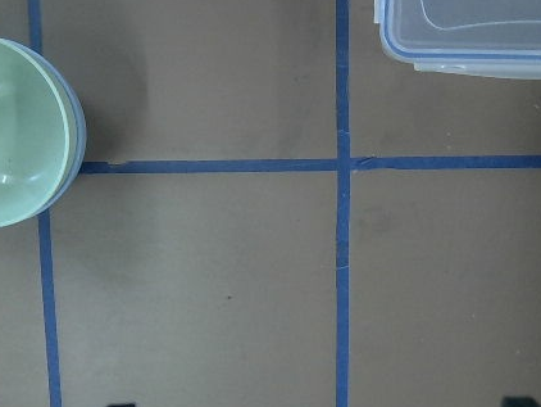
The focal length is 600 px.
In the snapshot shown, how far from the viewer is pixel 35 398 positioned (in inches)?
20.36

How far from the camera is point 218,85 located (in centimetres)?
46.9

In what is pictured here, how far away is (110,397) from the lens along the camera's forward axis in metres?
0.513

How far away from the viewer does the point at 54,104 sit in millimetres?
472

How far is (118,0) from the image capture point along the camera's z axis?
0.465 m

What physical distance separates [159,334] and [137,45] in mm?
237

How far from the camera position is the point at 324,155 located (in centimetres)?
47.2

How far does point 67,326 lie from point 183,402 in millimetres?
118

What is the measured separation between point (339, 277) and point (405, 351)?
0.082 m

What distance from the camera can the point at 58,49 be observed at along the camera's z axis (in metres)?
0.474

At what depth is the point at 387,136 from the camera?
46.7cm

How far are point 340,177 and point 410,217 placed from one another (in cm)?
6.4

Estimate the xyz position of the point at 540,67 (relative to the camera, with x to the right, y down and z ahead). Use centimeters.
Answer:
(17.8, -9.0, 39.3)

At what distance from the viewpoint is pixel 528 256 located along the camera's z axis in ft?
1.547

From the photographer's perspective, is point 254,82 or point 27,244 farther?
point 27,244

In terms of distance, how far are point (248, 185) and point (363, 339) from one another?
0.519 feet

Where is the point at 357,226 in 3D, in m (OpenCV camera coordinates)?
(0.069, 0.018, 0.478)

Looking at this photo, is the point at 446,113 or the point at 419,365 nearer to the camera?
the point at 446,113

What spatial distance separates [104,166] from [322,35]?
203 millimetres

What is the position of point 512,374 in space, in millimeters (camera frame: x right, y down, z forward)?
(197, 139, 487)

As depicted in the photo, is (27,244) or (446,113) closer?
(446,113)
